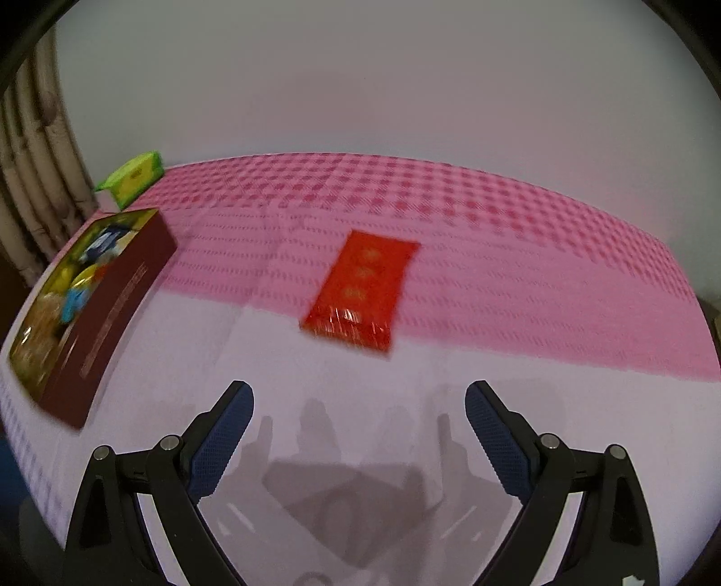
how far apart the surface at 536,299 and the surface at 527,359
Answer:
about 6.3 centimetres
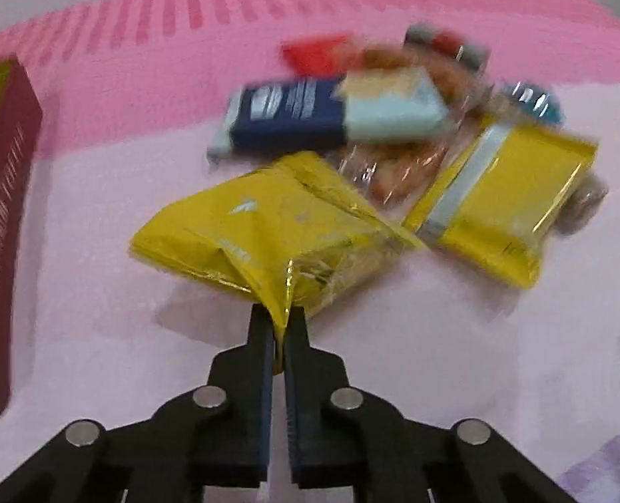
how far apart the surface at 606,78 and the surface at 587,349
Answer:
about 30.9 centimetres
